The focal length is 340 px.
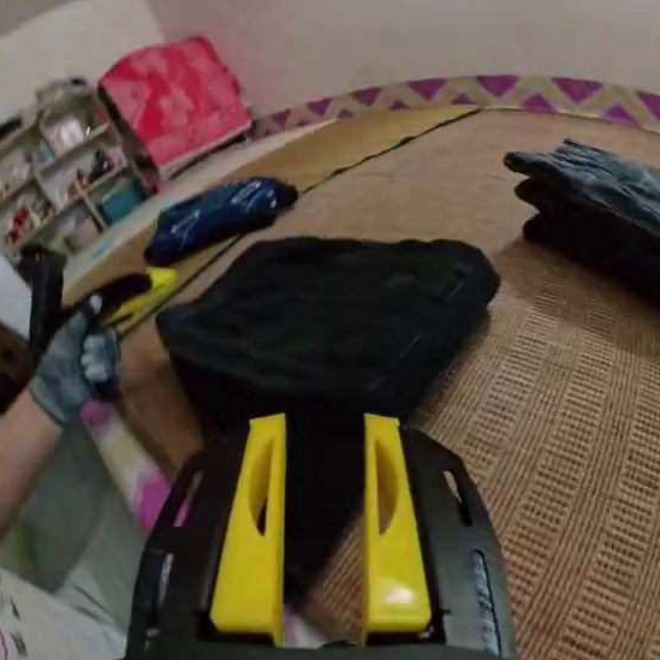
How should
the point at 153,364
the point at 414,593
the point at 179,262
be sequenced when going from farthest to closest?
the point at 179,262 > the point at 153,364 > the point at 414,593

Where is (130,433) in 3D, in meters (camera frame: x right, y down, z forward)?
(-0.295, 0.136, 0.430)

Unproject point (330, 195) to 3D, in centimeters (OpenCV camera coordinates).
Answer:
(0.0, -35.7, 88.5)

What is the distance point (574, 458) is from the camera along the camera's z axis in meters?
0.22

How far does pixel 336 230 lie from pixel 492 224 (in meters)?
0.30

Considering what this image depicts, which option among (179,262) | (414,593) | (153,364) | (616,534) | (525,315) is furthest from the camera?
(179,262)

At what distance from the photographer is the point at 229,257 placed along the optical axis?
2.410ft

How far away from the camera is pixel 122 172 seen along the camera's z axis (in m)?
2.61

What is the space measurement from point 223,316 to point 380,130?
4.862ft

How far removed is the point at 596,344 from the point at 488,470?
201mm

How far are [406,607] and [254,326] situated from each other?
1.233 ft

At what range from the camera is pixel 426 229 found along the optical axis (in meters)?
0.59

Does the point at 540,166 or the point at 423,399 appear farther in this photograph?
the point at 540,166

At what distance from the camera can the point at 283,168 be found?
4.471 ft

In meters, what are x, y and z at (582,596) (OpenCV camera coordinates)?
(0.179, 0.167, 0.142)

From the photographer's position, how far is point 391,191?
2.591 ft

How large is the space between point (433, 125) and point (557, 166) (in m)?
1.19

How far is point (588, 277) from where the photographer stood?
1.288 ft

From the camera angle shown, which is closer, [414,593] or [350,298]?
[414,593]

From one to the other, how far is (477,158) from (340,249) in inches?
27.55

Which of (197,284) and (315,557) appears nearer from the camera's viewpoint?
(315,557)

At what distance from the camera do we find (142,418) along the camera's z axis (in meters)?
0.42

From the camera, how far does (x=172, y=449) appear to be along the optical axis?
0.36 m
